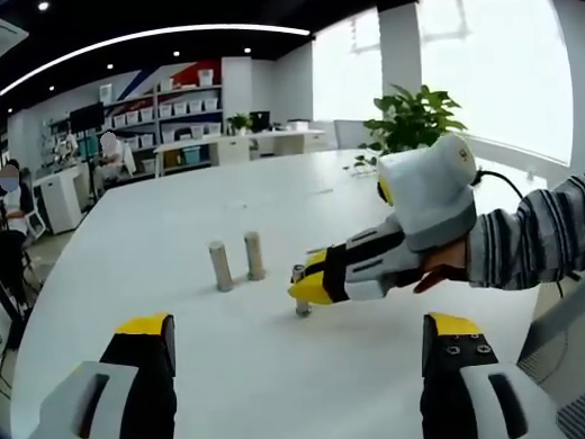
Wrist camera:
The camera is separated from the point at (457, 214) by 0.137 m.
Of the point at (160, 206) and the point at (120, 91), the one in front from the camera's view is the point at (160, 206).
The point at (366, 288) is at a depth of 0.181 m.
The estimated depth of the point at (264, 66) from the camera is 4.868 m.
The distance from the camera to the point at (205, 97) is 4.361 m.
